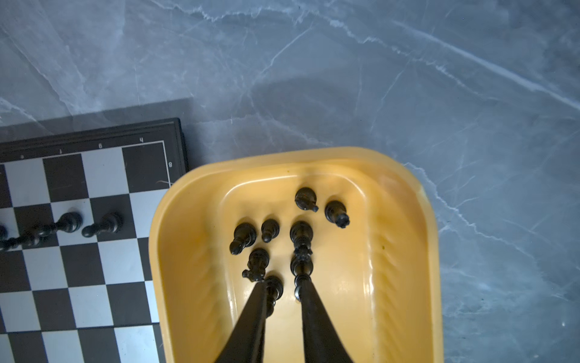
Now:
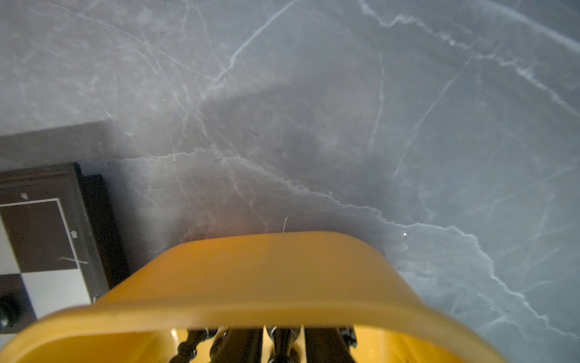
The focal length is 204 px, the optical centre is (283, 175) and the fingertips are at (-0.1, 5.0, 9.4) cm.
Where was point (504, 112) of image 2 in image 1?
[431, 91]
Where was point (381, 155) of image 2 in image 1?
[362, 118]
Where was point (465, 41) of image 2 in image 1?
[405, 51]
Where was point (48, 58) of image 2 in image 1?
[156, 60]
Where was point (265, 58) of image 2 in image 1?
[292, 60]
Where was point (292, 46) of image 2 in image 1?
[308, 54]
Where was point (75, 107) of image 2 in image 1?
[170, 89]
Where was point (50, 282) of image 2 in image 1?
[148, 198]
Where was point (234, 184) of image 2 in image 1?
[270, 138]
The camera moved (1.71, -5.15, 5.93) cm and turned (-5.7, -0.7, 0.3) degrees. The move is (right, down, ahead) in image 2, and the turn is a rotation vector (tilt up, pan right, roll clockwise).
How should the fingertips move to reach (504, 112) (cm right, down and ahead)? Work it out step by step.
In image 1: (431, 91)
Lens distortion: small
Corrected for the turn = (431, 91) rotated by (5.7, 0.7, -0.3) degrees = (442, 64)
Disparity in x = 442 - 504 = -62 px
Pixels from centre = 442 - 283 = 159 px
Depth = (focal length * move right - pixels from centre * move ahead) / disparity = (204 * 1.71 - 159 * 5.93) / (-62) = (348.84 - 942.87) / (-62) = -594.03 / (-62) = 9.6 cm
Right of the camera ~ 10.4 cm
Down from the camera ~ -2.8 cm
Offset = (right, down, depth) - fingertips = (10.4, -2.8, 9.6) - (-0.1, 5.0, 9.4) = (10.5, -7.8, 0.2) cm
Would closing now pinch that exact spot? no
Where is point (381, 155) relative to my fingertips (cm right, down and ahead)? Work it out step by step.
In image 1: (362, 118)
Lens distortion: small, but non-square pixels can throw off triangulation
Depth ~ 10.3 cm
Right of the camera = (x - centre x) * depth / focal length = (381 - 283) * 10.3 / 204 = 4.9 cm
Down from the camera = (y - centre y) * depth / focal length = (155 - 175) * 10.3 / 204 = -1.0 cm
Offset = (right, down, depth) - fingertips = (4.9, -1.0, 10.3) - (-0.1, 5.0, 9.4) = (5.0, -6.0, 0.9) cm
Would closing now pinch that exact spot? no
